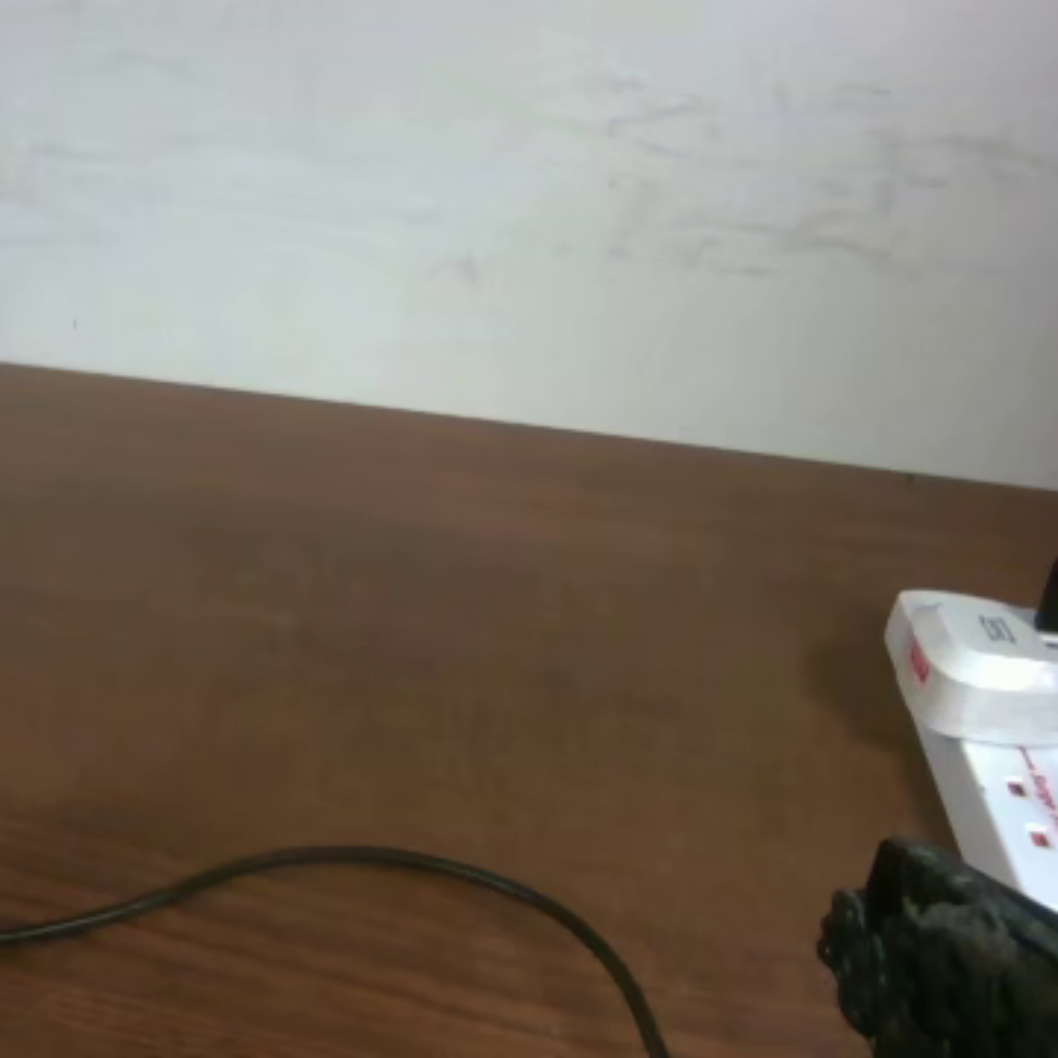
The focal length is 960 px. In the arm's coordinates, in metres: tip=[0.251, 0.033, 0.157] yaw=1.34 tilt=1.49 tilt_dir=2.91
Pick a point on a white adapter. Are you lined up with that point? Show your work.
White adapter: at (1018, 695)
Where the gripper would land, going straight down: below the image
Offset right in the image: about 0.211 m
Offset up in the image: about 0.190 m
Image right, in the arm's axes = (cos(yaw), sin(yaw)) = (cos(1.34), sin(1.34)) = (0.229, 0.973)
Image up, in the arm's axes = (-sin(yaw), cos(yaw)) = (-0.973, 0.229)
Move = offset right * image right + offset up * image up = 0.211 * (0.229, 0.973) + 0.190 * (-0.973, 0.229) = (-0.137, 0.249) m
Goal = tip + move = (0.251, 0.033) + (-0.137, 0.249) = (0.114, 0.282) m
Distance to move = sqrt((-0.137)^2 + 0.249^2) = 0.284 m
Lined up (within 0.02 m)? 0.284 >= 0.02, so no
